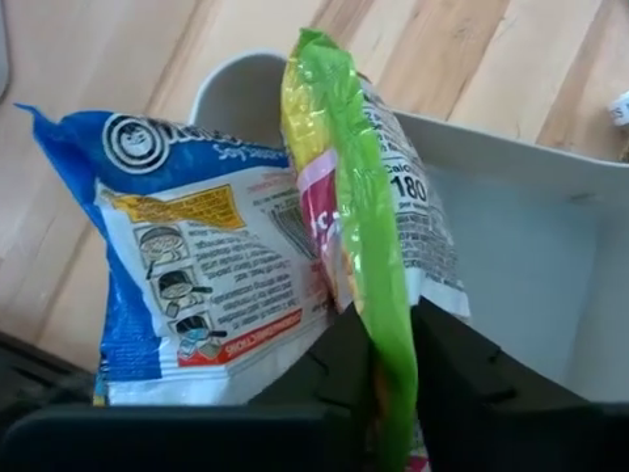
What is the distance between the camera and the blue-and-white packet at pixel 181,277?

approximately 100 millimetres

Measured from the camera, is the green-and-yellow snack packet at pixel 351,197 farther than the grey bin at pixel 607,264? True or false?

false

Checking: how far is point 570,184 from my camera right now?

approximately 185 millimetres

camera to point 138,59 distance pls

approximately 221 millimetres

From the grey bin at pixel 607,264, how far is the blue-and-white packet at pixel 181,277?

approximately 207 millimetres

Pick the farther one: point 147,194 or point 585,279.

point 585,279

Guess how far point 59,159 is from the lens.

approximately 97 millimetres

